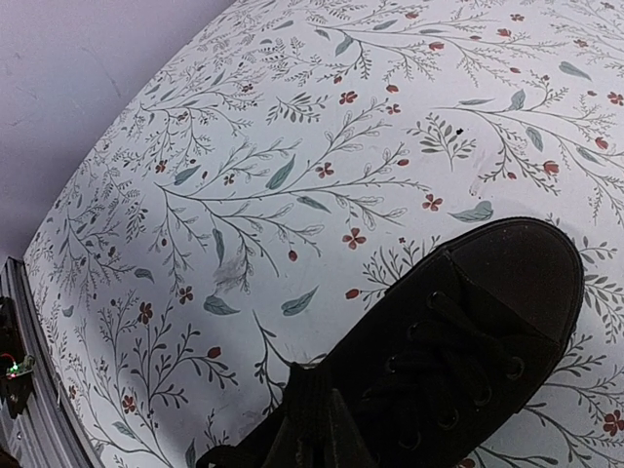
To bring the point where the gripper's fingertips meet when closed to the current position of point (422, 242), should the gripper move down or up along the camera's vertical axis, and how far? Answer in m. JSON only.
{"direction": "up", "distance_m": 0.046}

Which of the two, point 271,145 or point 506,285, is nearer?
point 506,285

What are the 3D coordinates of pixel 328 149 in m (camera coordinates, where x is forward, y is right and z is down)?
(0.251, 0.011, -0.063)

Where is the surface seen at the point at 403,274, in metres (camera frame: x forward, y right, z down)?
(0.186, 0.052, 0.024)

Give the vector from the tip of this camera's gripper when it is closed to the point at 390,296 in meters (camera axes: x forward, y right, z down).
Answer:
(0.059, 0.035, -0.022)

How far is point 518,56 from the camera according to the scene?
0.750ft

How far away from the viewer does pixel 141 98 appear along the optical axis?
0.449 meters

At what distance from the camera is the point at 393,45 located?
287 millimetres

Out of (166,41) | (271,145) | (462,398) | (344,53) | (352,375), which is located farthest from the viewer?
(166,41)

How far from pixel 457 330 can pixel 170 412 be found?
0.197 meters

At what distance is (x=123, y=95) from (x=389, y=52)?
491mm

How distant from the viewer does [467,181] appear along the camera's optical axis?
0.197 metres

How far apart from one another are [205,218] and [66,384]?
226 millimetres

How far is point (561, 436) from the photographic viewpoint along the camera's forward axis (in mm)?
113

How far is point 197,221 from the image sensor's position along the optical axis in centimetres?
26.8

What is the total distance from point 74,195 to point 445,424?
20.06 inches

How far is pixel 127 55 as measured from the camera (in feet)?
1.580

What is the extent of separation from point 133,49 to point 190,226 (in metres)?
0.456

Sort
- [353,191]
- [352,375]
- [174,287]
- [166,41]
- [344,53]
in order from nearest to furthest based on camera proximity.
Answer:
[352,375] < [353,191] < [174,287] < [344,53] < [166,41]

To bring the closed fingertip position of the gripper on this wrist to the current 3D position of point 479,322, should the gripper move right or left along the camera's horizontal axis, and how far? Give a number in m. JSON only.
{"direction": "right", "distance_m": 0.065}

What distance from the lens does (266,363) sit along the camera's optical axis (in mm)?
190

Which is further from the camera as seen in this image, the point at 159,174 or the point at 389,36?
the point at 159,174

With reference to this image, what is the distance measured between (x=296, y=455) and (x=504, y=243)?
12.4 cm

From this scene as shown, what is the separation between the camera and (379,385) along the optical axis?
4.66 inches

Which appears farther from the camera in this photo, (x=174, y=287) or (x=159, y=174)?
(x=159, y=174)

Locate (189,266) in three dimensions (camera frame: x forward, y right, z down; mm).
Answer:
(248, -97, 27)

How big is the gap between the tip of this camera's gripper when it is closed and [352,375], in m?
0.045
